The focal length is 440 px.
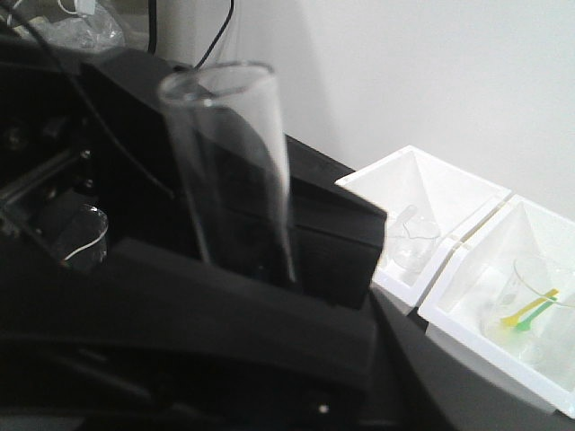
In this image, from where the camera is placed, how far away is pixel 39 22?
0.742 meters

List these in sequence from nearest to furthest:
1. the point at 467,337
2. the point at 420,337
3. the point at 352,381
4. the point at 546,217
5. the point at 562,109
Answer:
the point at 352,381, the point at 420,337, the point at 467,337, the point at 562,109, the point at 546,217

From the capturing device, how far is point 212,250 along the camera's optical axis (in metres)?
0.101

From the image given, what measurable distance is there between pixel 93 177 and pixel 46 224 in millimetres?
21

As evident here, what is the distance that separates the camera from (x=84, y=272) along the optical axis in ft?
0.232

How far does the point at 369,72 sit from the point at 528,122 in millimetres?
256

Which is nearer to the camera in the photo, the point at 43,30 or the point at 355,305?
the point at 355,305

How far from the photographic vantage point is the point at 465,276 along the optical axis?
509mm

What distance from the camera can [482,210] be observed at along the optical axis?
57.4cm

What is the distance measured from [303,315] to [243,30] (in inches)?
35.61

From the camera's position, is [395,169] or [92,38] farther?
[92,38]

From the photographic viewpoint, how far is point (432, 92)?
0.678 m

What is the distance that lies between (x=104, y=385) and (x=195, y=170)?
0.145ft

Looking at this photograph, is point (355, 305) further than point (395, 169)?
No

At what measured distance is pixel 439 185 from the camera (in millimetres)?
649

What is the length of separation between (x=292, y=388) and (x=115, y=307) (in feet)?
0.095

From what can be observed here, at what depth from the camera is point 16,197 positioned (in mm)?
132

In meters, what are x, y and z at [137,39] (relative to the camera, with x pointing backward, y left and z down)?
(-0.864, 0.290, -0.314)

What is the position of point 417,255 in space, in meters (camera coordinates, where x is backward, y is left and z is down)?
(-0.624, -0.182, 0.076)

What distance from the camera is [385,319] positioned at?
0.307ft

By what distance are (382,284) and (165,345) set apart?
45.0 cm

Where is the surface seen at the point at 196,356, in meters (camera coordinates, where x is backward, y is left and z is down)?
(-0.064, 0.013, 0.022)

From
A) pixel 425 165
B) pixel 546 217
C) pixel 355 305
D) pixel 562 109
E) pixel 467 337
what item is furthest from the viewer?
pixel 425 165
